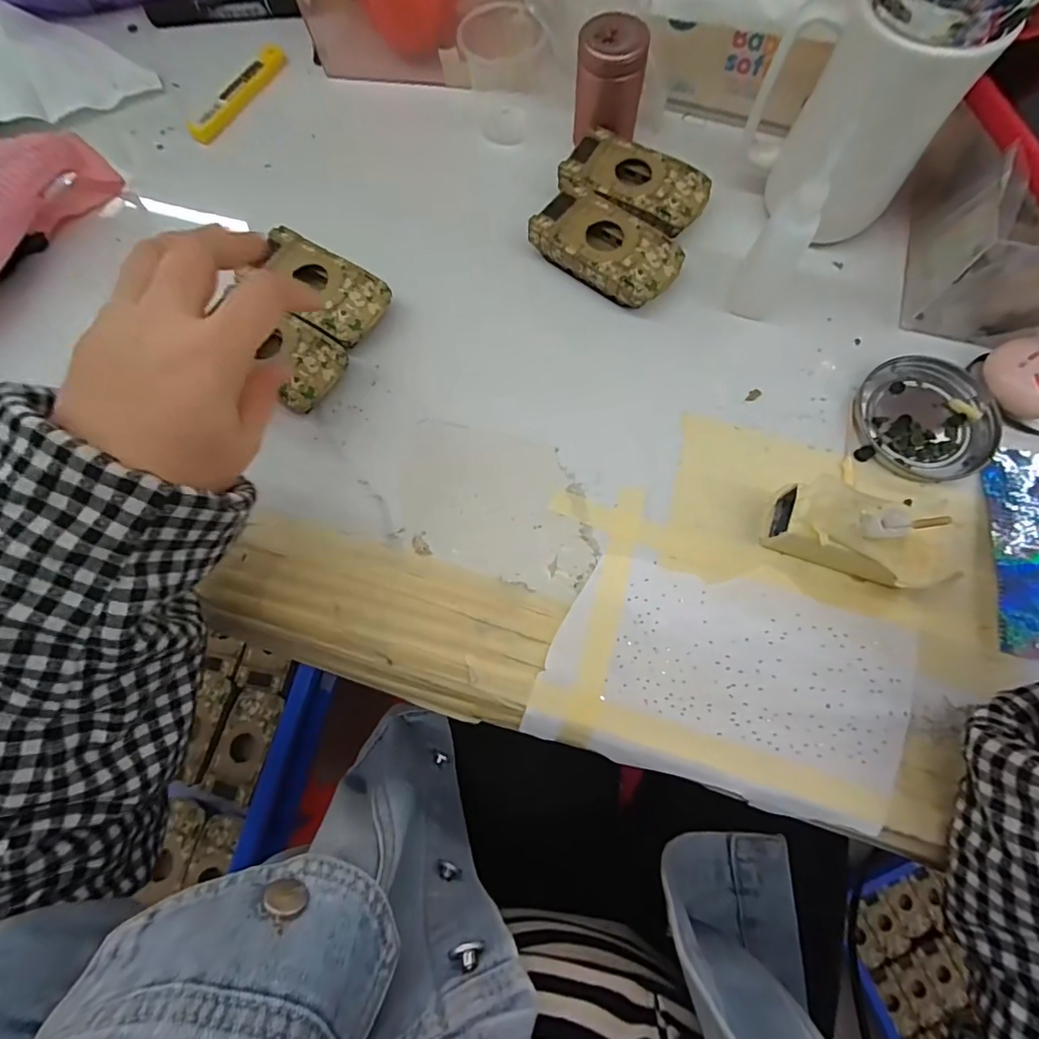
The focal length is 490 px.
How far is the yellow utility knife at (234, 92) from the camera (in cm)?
38.9
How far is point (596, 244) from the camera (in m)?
0.315
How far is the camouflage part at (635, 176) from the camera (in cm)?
34.0
